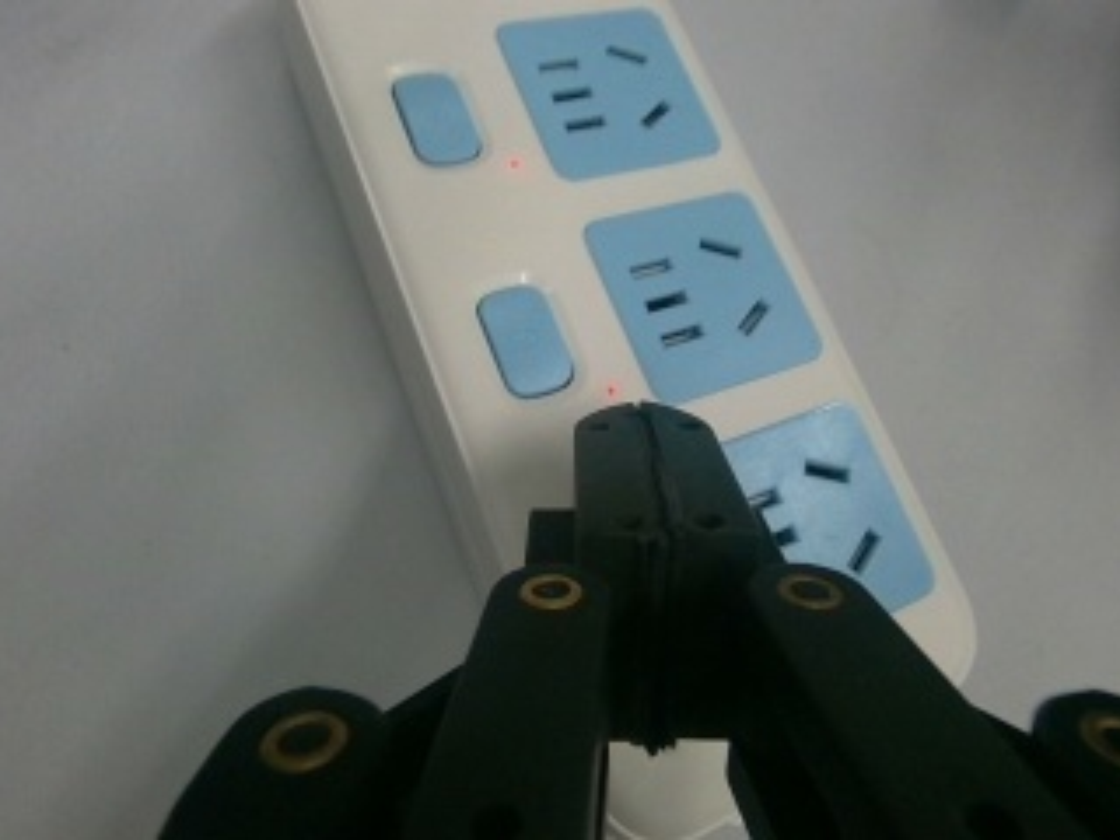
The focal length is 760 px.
> gripper aperture needed for the small blue switch (centimeters)? Digits only.
1.1
> how long is the small blue switch actually, not in the image
In centimeters, please. Digits only.
1.8
